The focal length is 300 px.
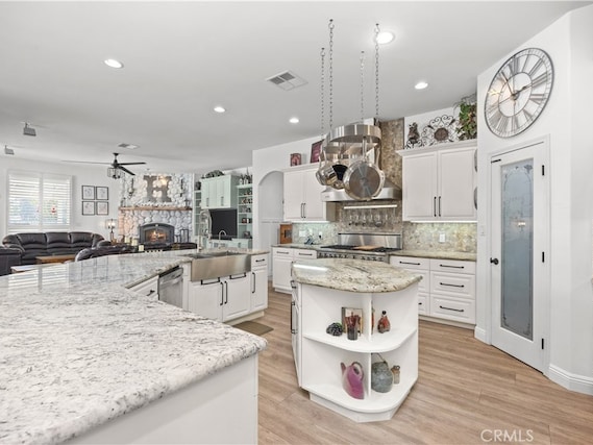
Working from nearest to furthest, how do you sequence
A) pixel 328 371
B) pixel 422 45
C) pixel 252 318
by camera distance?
pixel 328 371, pixel 422 45, pixel 252 318

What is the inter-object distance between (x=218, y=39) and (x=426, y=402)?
333 cm

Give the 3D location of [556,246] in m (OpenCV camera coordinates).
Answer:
(2.07, 0.19, 2.30)

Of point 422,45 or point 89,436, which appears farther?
point 422,45

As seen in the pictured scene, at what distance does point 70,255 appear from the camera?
6.88 meters

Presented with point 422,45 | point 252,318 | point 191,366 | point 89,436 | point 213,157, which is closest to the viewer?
point 89,436

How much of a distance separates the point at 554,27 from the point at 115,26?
3.55 metres

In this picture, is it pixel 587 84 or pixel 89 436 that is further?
pixel 587 84

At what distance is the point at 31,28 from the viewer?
2.52m

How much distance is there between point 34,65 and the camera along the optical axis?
122 inches

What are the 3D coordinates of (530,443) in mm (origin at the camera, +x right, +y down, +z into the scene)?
(1371, 1291, 1689)

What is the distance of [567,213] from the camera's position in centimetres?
223

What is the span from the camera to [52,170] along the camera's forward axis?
27.7ft

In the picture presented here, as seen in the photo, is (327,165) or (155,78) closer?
(327,165)

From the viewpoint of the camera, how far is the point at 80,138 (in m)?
5.71

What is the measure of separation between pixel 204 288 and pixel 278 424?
6.06 feet

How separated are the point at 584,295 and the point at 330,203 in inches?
145

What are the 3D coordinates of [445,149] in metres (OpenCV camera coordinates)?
(1.96, -0.96, 3.84)

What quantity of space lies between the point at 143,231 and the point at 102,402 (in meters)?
10.0

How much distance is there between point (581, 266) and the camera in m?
2.18

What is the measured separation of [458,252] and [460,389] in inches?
83.7

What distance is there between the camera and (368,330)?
2001 mm

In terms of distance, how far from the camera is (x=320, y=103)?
13.2ft
